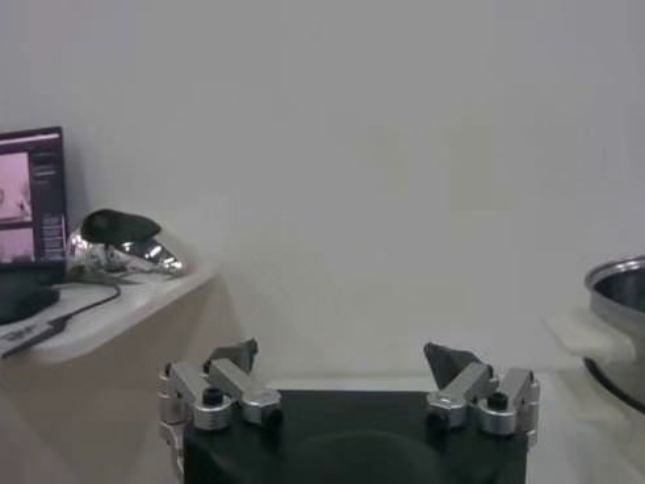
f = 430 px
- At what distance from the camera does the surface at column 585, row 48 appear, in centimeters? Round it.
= 62
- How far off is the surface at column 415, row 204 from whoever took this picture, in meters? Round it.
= 0.68
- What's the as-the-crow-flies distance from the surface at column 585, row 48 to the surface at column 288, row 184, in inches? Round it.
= 19
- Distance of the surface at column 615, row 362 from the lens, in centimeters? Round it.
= 32
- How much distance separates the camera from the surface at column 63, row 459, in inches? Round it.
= 34
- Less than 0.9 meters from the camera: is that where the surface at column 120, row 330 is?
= yes
